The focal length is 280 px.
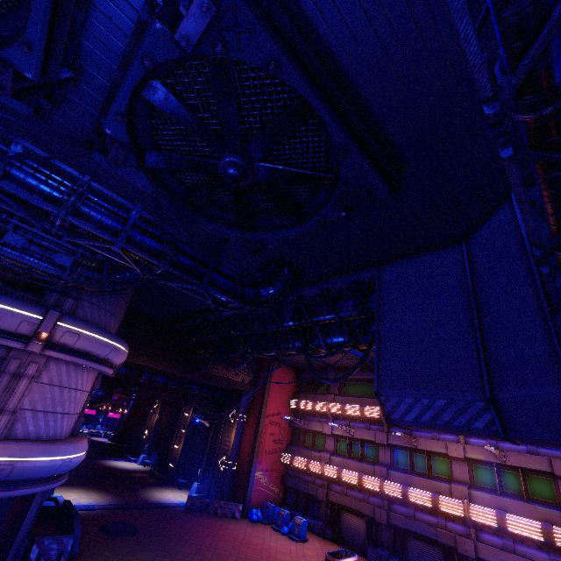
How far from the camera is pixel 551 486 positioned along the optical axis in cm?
1502

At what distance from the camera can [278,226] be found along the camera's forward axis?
8.23 m

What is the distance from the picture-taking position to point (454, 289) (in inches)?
324

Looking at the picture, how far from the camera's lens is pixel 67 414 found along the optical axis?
1241 centimetres

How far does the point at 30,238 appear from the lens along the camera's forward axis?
31.4 ft

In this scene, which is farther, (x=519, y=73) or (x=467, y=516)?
(x=467, y=516)

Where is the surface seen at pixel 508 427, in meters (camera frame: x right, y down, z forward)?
(5.22, 3.36, 6.41)

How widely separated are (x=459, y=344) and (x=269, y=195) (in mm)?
6399

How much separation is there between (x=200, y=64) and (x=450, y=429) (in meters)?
10.1

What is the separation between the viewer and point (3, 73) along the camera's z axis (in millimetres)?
5031

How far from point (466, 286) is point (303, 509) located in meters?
24.4

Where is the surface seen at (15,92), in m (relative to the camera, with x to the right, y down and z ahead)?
(-5.16, -3.66, 5.46)

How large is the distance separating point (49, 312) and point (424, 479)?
23159 mm

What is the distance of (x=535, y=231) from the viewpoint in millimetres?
3697

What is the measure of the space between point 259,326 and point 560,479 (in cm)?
1774

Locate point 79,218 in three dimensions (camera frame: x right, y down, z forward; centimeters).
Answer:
(-476, -146, 664)

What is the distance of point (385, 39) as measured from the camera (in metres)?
4.70

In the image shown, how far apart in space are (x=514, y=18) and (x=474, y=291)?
7.19 metres

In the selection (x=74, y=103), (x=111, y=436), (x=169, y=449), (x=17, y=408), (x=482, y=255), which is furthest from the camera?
(x=111, y=436)

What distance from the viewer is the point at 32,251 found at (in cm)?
955

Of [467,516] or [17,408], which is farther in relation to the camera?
[467,516]

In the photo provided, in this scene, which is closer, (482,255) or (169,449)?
(482,255)

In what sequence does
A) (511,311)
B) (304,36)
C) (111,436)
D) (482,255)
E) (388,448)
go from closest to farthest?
(304,36) < (511,311) < (482,255) < (388,448) < (111,436)
